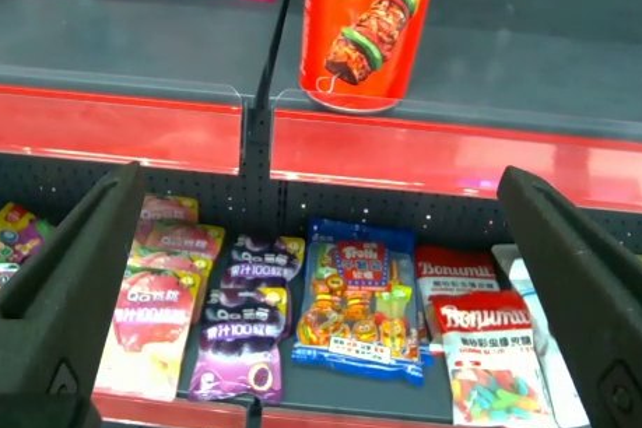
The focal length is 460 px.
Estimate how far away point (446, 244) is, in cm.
71.9
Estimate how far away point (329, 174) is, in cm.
25.9
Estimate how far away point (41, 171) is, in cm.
71.0
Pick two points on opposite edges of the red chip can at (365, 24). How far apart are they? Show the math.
Actual size ≈ 6.1 cm
Edge pixels: (303, 20), (421, 29)
Size in the image = √((421 − 303)² + (29 − 20)²) = 118 px
